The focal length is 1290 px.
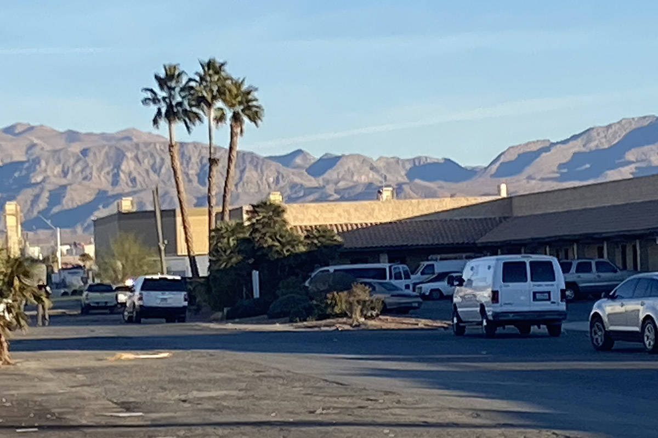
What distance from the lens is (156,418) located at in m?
15.3

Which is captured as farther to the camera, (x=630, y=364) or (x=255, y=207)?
(x=255, y=207)

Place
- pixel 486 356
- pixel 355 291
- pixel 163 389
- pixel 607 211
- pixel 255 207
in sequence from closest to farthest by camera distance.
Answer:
pixel 163 389
pixel 486 356
pixel 355 291
pixel 255 207
pixel 607 211

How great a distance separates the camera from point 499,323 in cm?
2959

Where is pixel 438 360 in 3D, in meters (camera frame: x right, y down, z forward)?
(2.00, 2.56, 23.42)

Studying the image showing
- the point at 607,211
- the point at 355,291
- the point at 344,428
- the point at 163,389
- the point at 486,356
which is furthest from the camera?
the point at 607,211

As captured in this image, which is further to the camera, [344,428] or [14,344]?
[14,344]

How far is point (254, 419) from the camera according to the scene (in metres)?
14.8

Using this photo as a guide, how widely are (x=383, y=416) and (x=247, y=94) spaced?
4930 cm

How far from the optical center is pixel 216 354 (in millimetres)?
26984

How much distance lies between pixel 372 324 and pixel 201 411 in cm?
2199

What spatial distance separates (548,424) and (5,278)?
14.5 metres

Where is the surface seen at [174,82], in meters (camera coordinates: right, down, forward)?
(-7.80, -6.89, 64.94)

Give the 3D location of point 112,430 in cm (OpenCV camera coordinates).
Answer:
(-239, 233, 1423)

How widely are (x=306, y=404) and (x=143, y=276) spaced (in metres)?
31.9

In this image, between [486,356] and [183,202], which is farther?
[183,202]

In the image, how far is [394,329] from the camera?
36.3 metres

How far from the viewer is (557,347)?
2606cm

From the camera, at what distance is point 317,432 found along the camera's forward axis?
13383mm

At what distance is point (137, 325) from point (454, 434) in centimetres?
3366

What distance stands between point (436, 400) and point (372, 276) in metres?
35.0

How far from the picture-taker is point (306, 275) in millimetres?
51312

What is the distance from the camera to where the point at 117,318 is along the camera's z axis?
55.4 m
